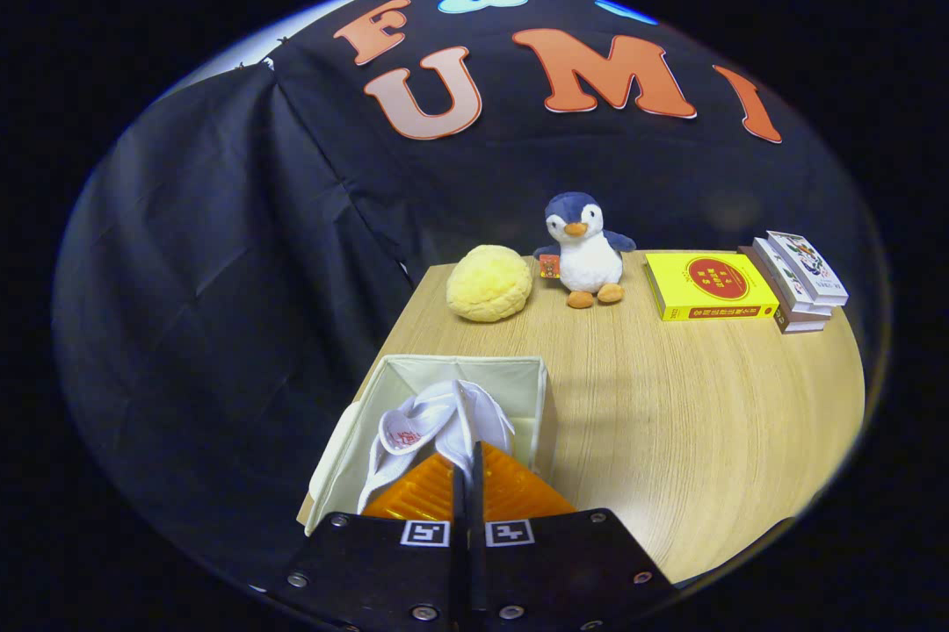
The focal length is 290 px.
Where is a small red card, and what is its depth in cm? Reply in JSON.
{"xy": [549, 265], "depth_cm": 52.6}
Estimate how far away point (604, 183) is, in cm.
55.8
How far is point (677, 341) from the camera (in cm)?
38.7
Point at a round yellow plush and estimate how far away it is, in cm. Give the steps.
Pixel: (489, 282)
Edges: (446, 283), (532, 283)
Span in the image = 532 − 446 = 86 px
Actual span ≈ 15.8 cm
Distance = focal length × actual span / span in the image = 290 × 15.8 / 86 = 53.3 cm
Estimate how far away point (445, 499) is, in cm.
9.1
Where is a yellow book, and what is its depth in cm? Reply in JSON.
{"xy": [709, 284], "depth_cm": 39.5}
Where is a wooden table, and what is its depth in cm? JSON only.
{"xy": [686, 422], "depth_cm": 29.1}
